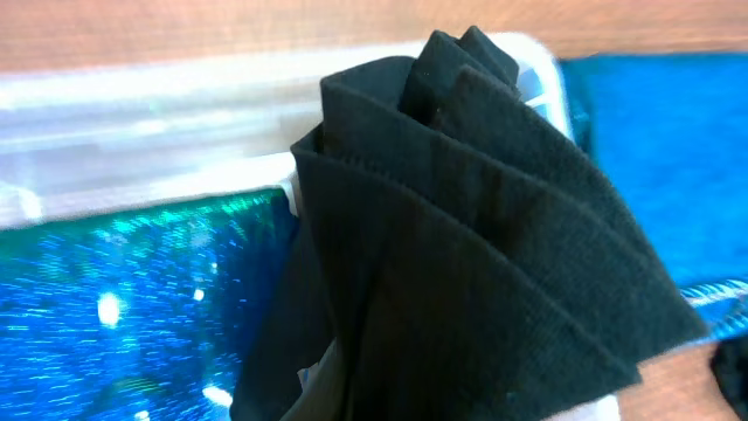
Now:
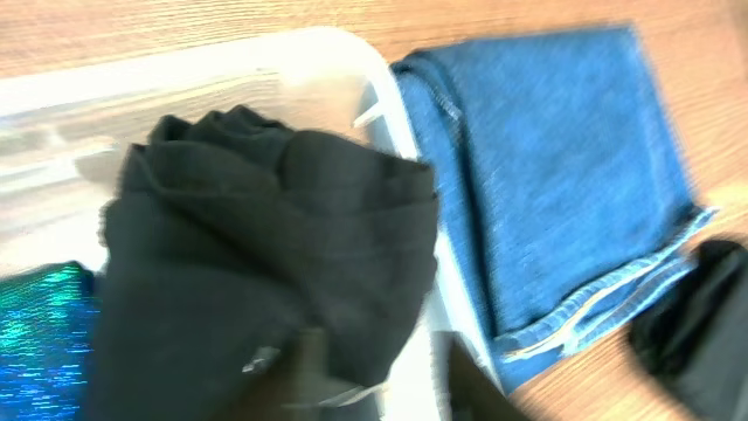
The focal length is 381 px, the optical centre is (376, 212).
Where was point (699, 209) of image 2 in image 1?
out of view
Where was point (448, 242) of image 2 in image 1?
hidden
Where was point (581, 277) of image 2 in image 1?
[674, 285]
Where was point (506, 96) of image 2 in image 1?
[629, 108]
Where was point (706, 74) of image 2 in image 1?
out of view
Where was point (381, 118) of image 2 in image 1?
[543, 106]
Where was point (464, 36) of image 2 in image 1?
[593, 51]
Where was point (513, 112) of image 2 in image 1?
[633, 124]
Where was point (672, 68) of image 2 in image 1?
out of view
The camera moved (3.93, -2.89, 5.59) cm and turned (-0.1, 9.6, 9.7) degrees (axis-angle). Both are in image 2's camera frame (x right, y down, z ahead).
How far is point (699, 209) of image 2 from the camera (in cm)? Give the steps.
Same point in image 1: out of view, so can't triangulate
Depth by eye ≈ 36.6 cm
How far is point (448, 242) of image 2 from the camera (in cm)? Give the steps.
Same point in image 1: hidden, so can't triangulate
Depth by eye ≈ 23.9 cm
